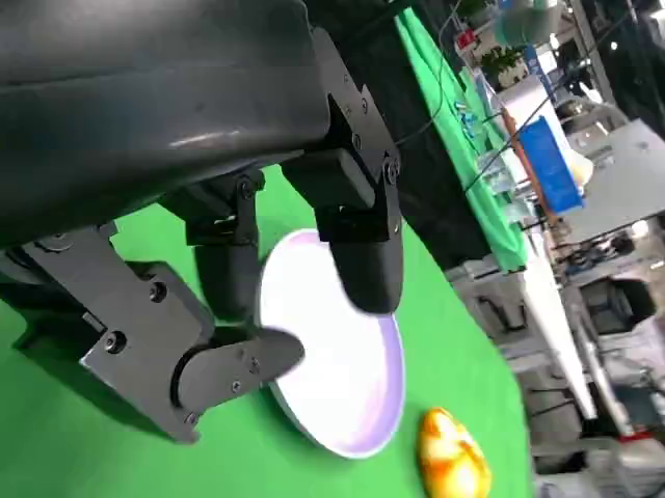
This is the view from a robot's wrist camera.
For the plate near (347, 389) versus the spot at pixel (79, 425), closer to the camera is the spot at pixel (79, 425).
The estimated depth of the spot at pixel (448, 336) from the camera is sixty-three centimetres.
The range from the camera to the spot at pixel (496, 202) is ninety-seven centimetres.
Judging by eye, the spot at pixel (643, 29) is four hundred seventy-seven centimetres from the camera.
